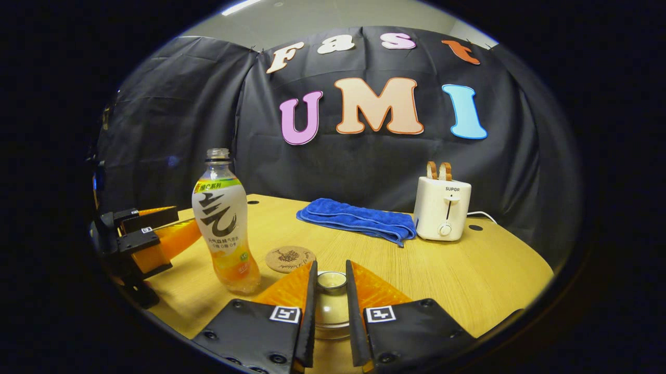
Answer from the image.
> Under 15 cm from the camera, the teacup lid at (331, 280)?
yes
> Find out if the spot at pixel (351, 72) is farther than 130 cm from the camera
no
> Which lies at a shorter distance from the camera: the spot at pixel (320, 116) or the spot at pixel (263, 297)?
The spot at pixel (263, 297) is closest.
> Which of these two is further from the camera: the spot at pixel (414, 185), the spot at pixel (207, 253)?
Farther: the spot at pixel (414, 185)
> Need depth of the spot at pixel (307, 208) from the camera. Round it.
About 55 cm from the camera.
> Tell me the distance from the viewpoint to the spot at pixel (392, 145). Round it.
Looks like 65 cm.
